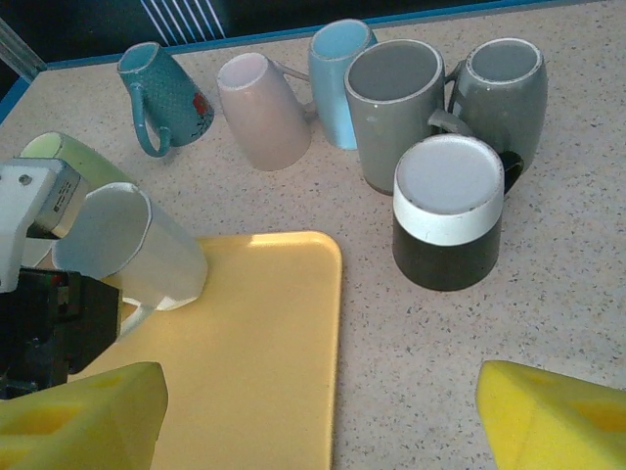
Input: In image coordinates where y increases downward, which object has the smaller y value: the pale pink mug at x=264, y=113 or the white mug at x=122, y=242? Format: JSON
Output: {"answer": "the pale pink mug"}
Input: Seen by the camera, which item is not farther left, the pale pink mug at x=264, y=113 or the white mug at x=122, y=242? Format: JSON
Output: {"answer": "the pale pink mug"}
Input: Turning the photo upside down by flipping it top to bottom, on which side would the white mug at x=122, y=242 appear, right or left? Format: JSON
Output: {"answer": "left"}
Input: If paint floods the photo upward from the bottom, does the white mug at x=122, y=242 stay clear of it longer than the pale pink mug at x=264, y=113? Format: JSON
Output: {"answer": "no"}
